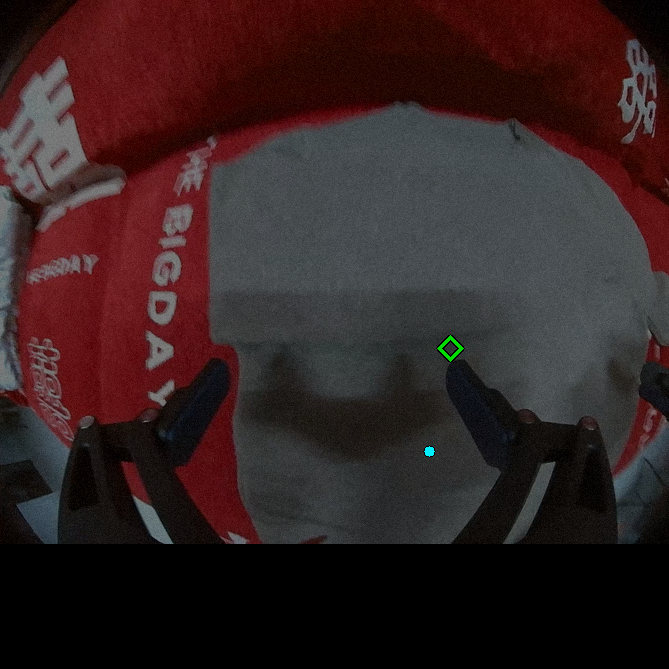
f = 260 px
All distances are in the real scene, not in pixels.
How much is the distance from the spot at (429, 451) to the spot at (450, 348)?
71 millimetres.

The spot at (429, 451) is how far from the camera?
133 millimetres.

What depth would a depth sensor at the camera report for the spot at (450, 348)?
152 millimetres.

